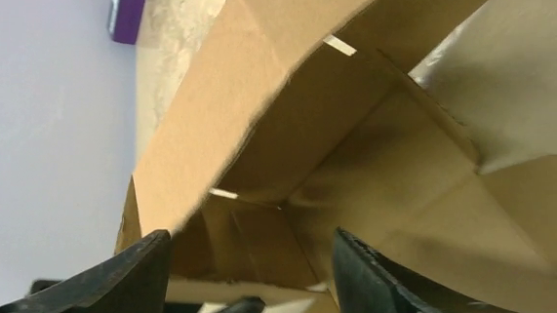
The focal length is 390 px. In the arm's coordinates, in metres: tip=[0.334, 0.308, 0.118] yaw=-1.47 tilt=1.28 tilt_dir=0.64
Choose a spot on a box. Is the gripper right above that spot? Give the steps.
Box: pixel (291, 137)
Where the gripper would land: (410, 234)
Gap right in the image ≈ -0.040 m
Gap up in the image ≈ 0.053 m
Image right, in the arm's axes = (cos(yaw), sin(yaw)) = (cos(-1.47), sin(-1.47)) = (0.101, -0.995)
Image up, in the arm's axes = (-sin(yaw), cos(yaw)) = (0.995, 0.101)
Move = gap right × image right + gap up × image up = -0.040 × (0.101, -0.995) + 0.053 × (0.995, 0.101) = (0.049, 0.045) m
Goal = tip + move = (0.334, 0.308) + (0.049, 0.045) = (0.383, 0.353) m
Length of the move = √(0.049² + 0.045²) = 0.067 m
Lined up (within 0.02 m)? 0.067 ≥ 0.02, so no
